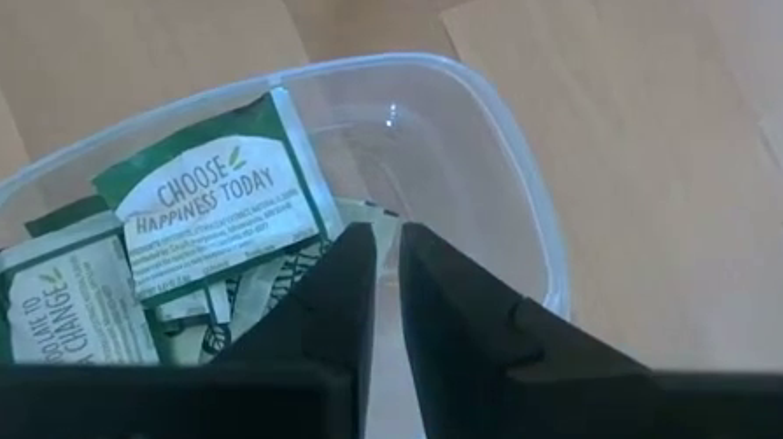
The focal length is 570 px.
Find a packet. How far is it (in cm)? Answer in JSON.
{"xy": [218, 196], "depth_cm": 14.0}
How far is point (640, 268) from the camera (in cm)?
19.6
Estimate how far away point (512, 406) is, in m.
0.052
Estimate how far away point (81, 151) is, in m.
0.134
